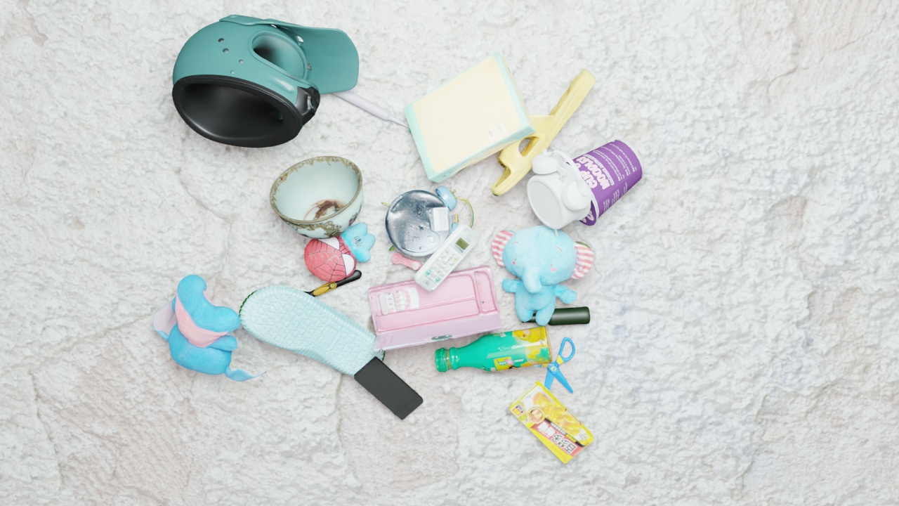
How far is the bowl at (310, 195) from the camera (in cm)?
111.4
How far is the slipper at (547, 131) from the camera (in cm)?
110.3
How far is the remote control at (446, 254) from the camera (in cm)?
112.3
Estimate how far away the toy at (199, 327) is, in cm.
113.3
